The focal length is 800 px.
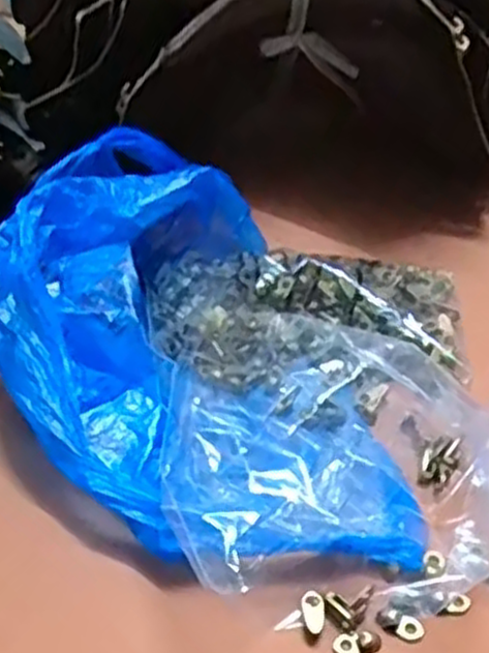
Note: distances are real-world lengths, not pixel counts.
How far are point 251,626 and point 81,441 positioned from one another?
104mm

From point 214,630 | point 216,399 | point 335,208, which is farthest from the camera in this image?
point 335,208

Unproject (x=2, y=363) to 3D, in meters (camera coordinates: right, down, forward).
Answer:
(-0.106, 0.017, 0.350)

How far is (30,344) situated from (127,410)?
51 millimetres

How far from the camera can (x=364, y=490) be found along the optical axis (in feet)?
1.15

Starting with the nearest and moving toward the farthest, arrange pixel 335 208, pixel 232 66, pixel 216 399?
pixel 216 399 → pixel 232 66 → pixel 335 208

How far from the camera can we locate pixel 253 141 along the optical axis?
1.848ft

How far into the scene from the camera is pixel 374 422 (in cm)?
38.6

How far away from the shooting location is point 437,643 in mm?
299

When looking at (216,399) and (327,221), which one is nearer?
(216,399)

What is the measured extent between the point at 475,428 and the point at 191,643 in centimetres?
16.8

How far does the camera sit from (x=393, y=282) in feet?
1.45

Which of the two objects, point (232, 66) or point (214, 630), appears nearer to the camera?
point (214, 630)

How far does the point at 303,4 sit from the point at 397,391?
0.23 meters

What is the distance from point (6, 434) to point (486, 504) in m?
0.23

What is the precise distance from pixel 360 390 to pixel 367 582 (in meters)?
0.11

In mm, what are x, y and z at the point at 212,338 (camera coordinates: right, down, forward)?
(-17, 8, 415)

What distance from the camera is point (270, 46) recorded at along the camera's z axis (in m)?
0.50

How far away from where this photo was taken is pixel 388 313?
411 mm

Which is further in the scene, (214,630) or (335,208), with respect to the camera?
(335,208)

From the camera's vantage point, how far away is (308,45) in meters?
0.51

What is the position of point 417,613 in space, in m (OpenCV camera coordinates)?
(0.068, 0.113, 0.306)

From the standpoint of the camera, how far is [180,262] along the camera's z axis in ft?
1.54
